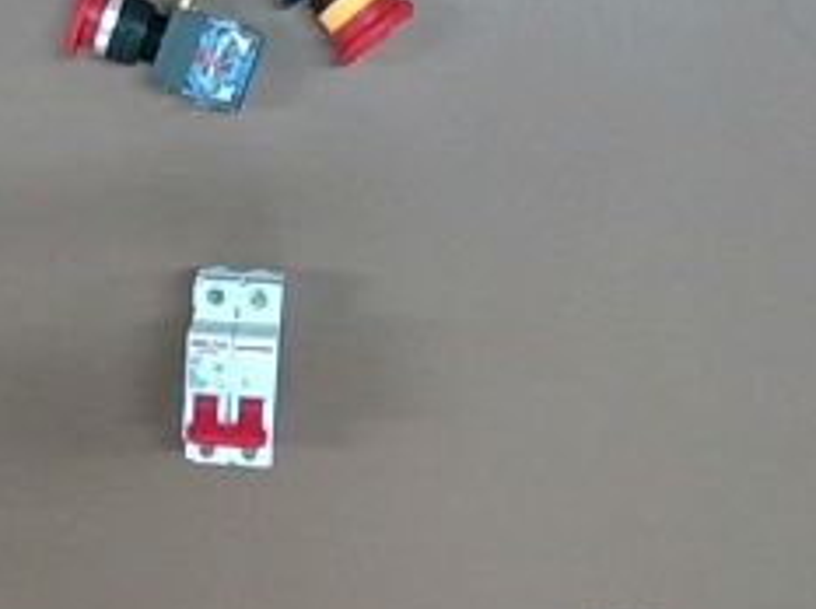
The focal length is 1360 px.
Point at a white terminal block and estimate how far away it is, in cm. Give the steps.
Pixel: (229, 386)
Endpoints: (225, 462), (237, 270)
Size in the image = √((237 − 225)² + (462 − 270)²) = 192 px
Physical size ≈ 7.6 cm
Distance = focal length × physical size / size in the image = 1360 × 7.6 / 192 = 53.8 cm
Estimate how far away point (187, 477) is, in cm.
59.9
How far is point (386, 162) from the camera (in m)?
0.582
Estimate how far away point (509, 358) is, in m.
0.590
